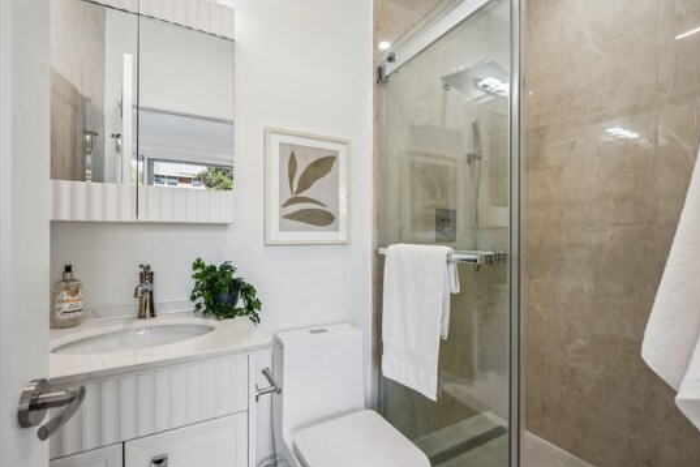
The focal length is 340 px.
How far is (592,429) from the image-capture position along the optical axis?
5.08 ft

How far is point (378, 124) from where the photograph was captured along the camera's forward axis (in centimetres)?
176

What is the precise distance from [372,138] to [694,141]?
1.31 m

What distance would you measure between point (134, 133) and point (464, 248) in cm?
122

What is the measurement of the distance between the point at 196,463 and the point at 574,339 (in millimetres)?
1702

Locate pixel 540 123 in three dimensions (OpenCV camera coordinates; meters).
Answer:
(1.05, -0.60, 1.83)

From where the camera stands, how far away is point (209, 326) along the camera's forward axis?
3.96ft

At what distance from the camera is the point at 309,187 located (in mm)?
1580

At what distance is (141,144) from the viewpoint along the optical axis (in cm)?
124

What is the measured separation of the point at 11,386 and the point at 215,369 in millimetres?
543

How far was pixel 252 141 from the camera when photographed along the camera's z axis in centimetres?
147

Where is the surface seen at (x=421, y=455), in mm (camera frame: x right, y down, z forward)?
(243, 744, 1104)

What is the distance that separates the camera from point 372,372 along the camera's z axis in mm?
1715

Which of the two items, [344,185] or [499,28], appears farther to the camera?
[344,185]

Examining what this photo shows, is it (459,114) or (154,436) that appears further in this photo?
(459,114)

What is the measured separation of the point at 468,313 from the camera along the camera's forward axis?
4.13 feet

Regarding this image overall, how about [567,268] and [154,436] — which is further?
[567,268]

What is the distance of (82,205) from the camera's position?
3.73 ft

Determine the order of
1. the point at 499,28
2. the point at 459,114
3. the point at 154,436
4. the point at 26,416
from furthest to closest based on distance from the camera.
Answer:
the point at 459,114, the point at 499,28, the point at 154,436, the point at 26,416

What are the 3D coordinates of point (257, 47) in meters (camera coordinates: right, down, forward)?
(-0.38, -0.77, 1.50)

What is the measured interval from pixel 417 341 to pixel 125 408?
3.08 feet

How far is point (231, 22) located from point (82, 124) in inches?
25.3

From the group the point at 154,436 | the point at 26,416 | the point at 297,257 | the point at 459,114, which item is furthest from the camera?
the point at 297,257
